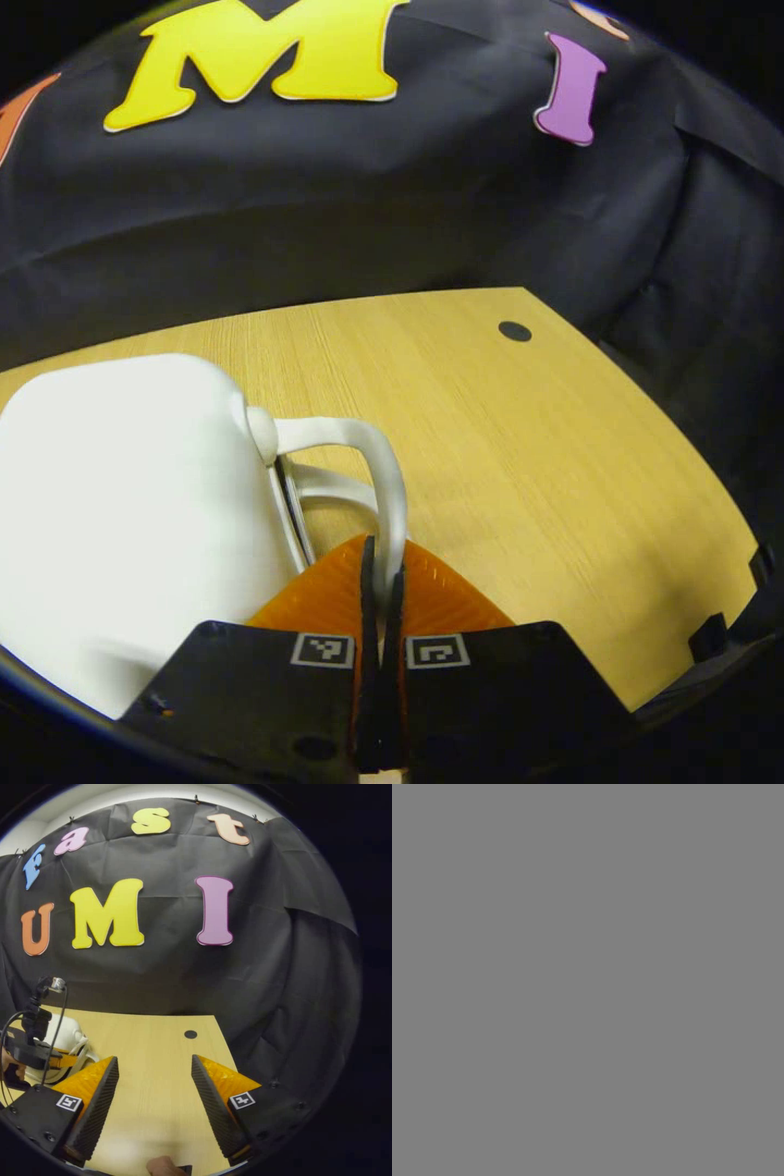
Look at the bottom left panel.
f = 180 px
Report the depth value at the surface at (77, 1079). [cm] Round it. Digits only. 8
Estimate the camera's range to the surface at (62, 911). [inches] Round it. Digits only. 24
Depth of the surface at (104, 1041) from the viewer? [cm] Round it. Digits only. 59
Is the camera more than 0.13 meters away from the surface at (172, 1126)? Yes.
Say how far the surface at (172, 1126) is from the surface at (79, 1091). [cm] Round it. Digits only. 43
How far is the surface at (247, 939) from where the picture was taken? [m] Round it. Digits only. 0.78
